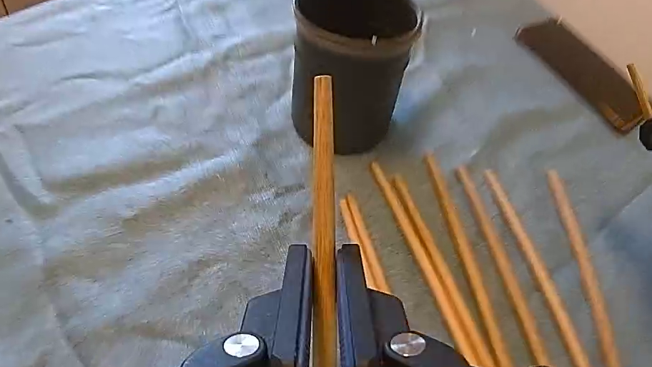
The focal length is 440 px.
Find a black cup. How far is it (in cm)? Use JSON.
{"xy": [355, 69], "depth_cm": 26.5}
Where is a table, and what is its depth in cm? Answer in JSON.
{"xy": [100, 169], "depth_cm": 28.8}
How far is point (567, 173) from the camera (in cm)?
31.1
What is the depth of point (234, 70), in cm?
36.7
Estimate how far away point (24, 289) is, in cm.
22.1
